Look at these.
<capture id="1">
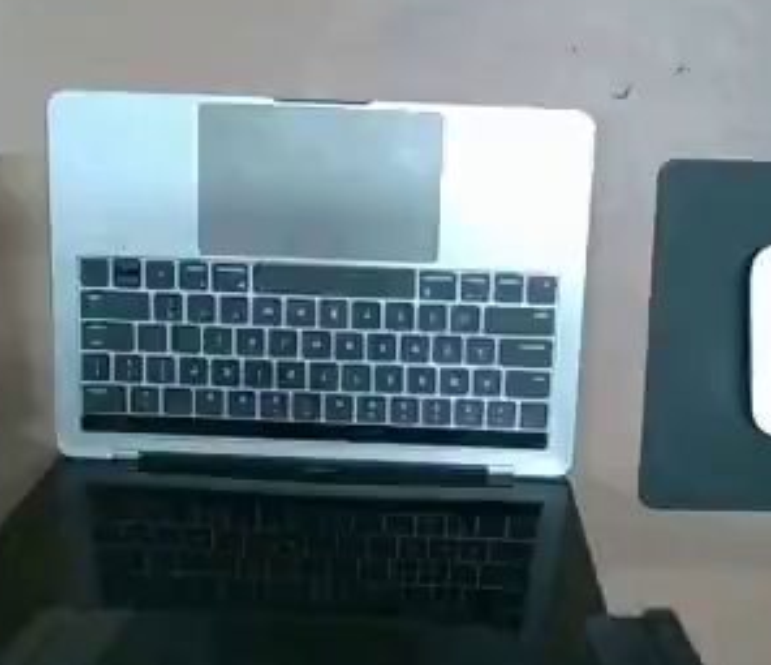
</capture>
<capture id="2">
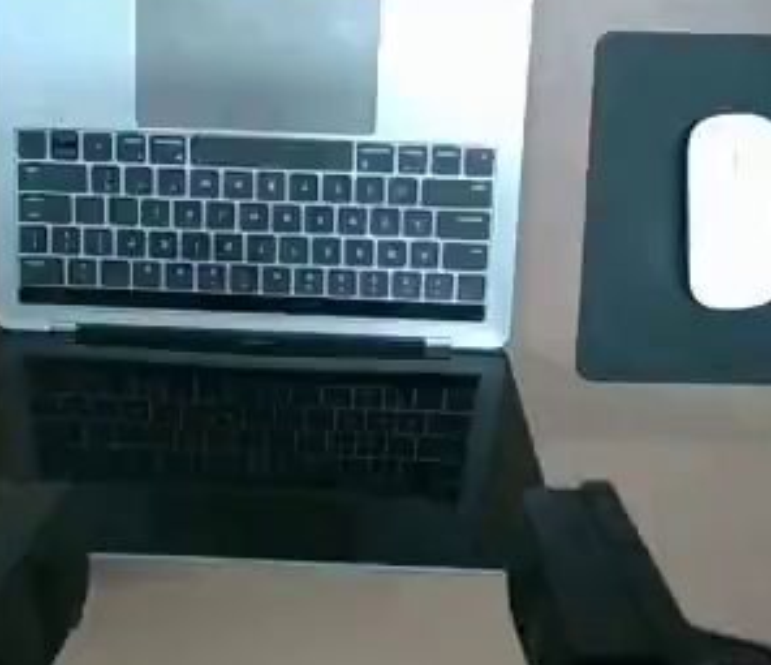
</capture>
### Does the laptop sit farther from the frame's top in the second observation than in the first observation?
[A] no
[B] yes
[A]

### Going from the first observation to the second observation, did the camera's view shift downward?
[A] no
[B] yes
[B]

